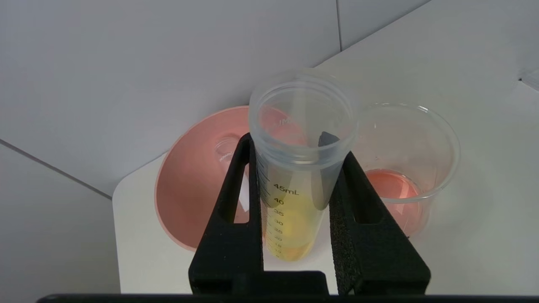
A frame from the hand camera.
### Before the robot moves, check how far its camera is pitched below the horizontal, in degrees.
roughly 55°

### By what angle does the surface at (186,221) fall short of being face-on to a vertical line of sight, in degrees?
roughly 70°

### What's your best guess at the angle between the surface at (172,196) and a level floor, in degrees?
roughly 75°

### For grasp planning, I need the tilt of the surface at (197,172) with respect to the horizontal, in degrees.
roughly 60°

